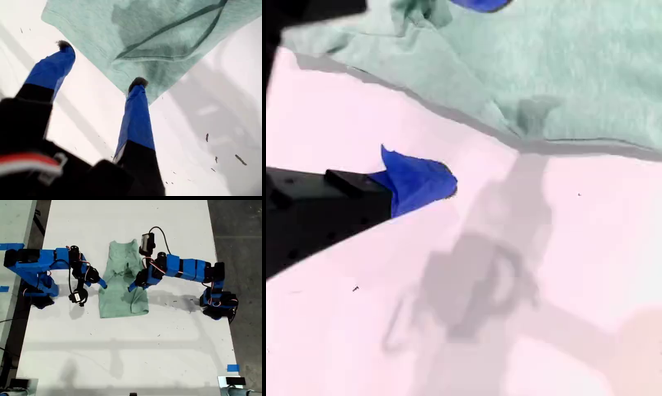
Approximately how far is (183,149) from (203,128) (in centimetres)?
4.5

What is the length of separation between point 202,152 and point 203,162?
0.017 m

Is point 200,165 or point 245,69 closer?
point 245,69

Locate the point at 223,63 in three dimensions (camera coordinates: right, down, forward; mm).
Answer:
(82, -31, 177)

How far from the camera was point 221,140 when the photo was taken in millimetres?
219

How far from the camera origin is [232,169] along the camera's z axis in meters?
0.229

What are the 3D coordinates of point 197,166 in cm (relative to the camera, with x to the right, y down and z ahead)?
(8.5, 8.5, 25.1)

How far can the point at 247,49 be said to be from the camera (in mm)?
164

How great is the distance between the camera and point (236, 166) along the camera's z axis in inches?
8.85

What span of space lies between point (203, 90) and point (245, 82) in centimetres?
3.6

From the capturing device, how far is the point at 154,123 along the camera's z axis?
246 mm

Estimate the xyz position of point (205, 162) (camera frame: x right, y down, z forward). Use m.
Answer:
(0.091, 0.078, 0.243)

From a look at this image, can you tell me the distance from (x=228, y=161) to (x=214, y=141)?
0.028 m

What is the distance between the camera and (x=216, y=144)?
22.4 centimetres

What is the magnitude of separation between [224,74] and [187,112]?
5.6 cm

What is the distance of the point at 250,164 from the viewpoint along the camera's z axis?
0.214 meters

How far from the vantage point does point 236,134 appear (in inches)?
8.08

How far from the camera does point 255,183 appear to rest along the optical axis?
0.224 meters

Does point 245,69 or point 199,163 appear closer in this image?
point 245,69

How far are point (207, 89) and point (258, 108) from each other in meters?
0.045
